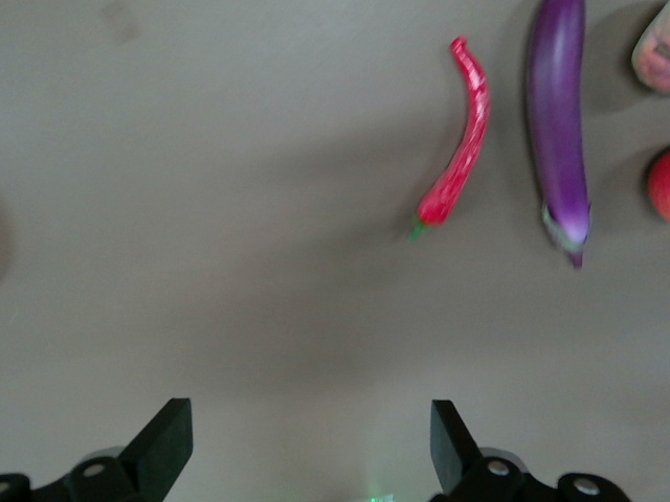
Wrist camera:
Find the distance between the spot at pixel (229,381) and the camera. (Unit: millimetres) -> 492mm
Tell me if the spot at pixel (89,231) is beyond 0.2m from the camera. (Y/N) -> Y
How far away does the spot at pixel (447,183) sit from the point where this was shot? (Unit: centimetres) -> 36.8cm
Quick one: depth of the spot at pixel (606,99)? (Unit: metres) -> 0.352m
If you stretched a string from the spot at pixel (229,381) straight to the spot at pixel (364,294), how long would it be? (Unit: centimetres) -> 20.3cm
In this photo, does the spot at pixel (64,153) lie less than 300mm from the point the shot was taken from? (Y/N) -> N
